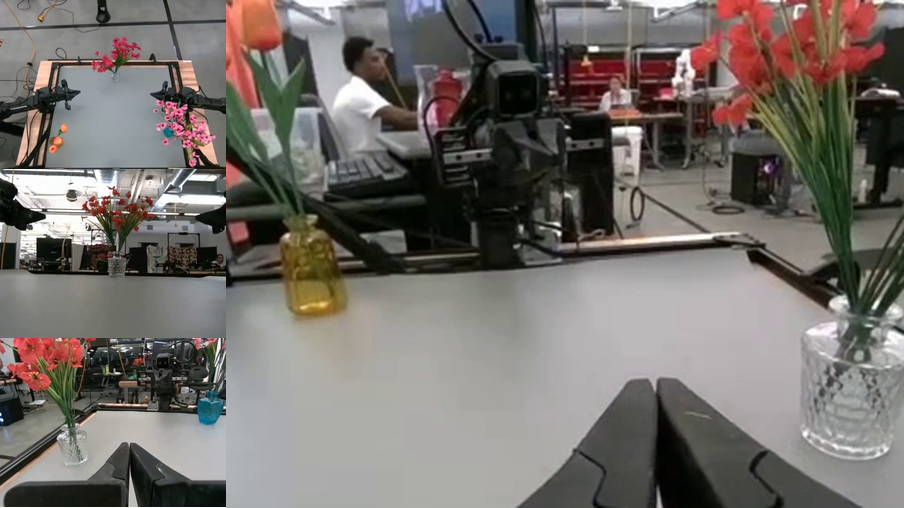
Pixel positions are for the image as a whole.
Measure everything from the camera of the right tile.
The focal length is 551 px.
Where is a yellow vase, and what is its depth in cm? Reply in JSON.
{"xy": [310, 271], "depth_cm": 64.8}
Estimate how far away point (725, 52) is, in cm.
38.5
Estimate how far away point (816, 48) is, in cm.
32.2
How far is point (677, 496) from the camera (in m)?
0.08
